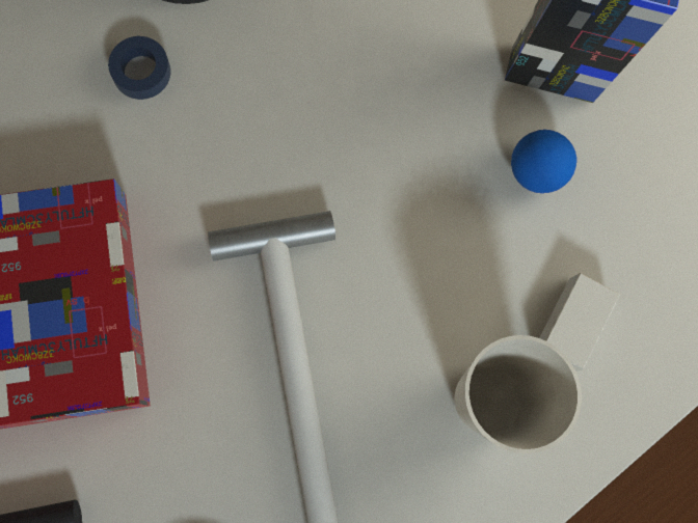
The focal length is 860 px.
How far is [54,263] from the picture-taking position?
704mm

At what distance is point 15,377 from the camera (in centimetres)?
68.4

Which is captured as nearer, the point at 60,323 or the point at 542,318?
the point at 60,323

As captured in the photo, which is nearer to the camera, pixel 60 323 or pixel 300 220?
pixel 60 323

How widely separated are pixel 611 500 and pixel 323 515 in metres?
0.902

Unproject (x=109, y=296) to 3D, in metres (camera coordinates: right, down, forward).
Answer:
(-0.197, 0.029, 0.702)

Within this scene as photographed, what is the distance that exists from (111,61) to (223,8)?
120 mm

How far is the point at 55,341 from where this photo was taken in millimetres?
691

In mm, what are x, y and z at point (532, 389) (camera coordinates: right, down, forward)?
(154, 108, 731)

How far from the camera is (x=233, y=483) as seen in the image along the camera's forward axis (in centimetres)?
73.0

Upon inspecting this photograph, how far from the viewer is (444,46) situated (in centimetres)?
82.2

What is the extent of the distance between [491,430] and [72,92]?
0.488 meters

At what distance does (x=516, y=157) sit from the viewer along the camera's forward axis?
76.3 centimetres

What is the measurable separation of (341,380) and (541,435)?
7.03 inches

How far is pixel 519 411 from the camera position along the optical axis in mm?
754

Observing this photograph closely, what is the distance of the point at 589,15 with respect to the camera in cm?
67.6
